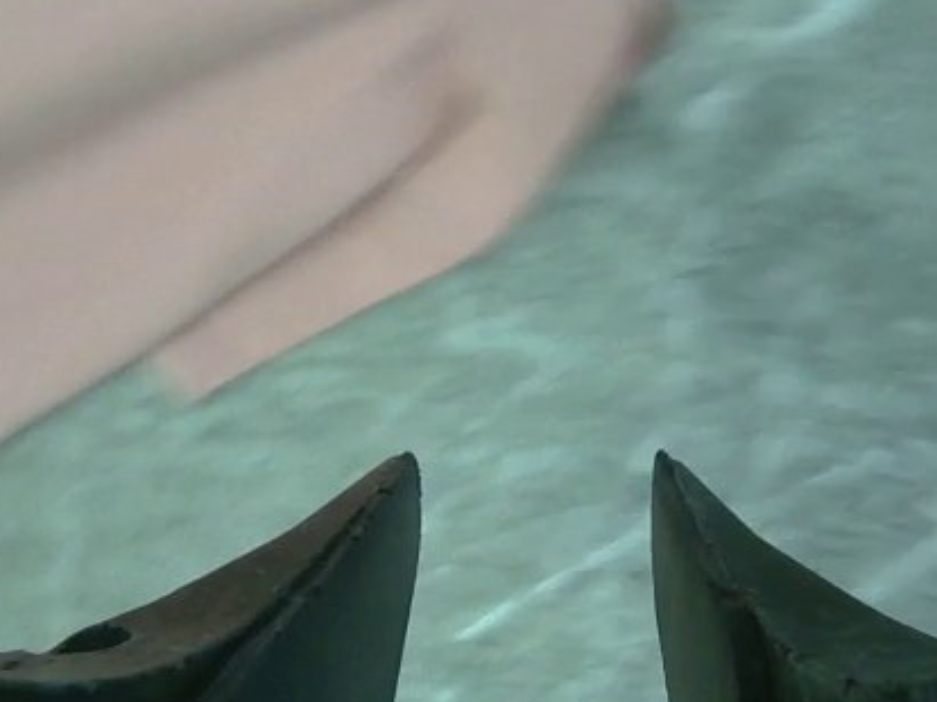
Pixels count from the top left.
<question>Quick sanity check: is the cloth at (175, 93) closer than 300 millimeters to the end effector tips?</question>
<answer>Yes.</answer>
